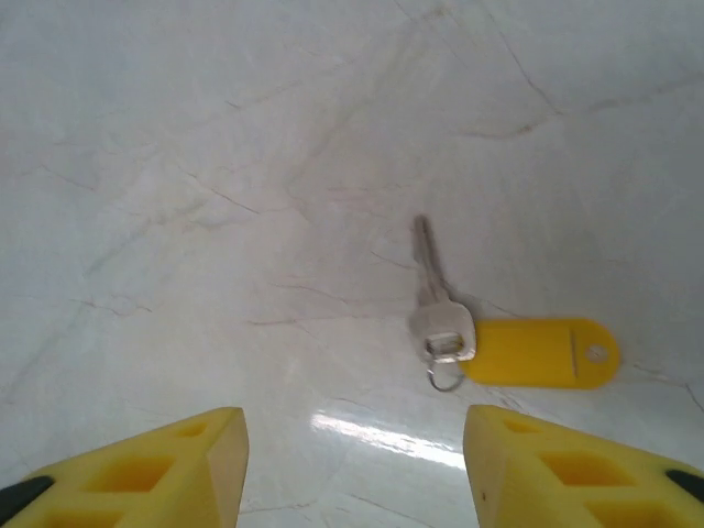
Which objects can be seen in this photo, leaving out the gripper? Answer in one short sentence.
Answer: There is a metal key on a small ring with a yellow tag.
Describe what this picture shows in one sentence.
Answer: A silver-coloured key with a yellow tag lies on a pale, marble-patterned surface, with two yellow gripper fingers at the bottom edge.
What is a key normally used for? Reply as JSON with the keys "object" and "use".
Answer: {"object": "key", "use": "opening and closing a lock"}
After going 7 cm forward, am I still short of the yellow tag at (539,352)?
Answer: no
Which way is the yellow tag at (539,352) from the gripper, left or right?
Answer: right
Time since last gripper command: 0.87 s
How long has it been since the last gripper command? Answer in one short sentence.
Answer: It has been 0.87 s since the last gripper command.
